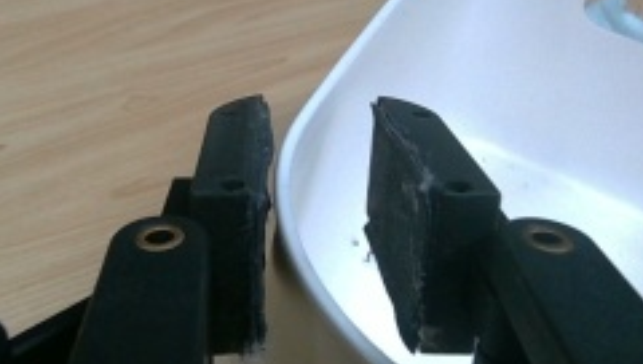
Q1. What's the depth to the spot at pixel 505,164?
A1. 0.298 meters

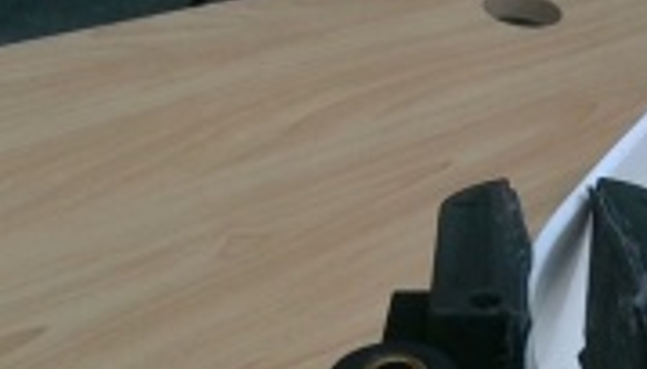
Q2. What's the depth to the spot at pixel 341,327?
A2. 0.278 meters

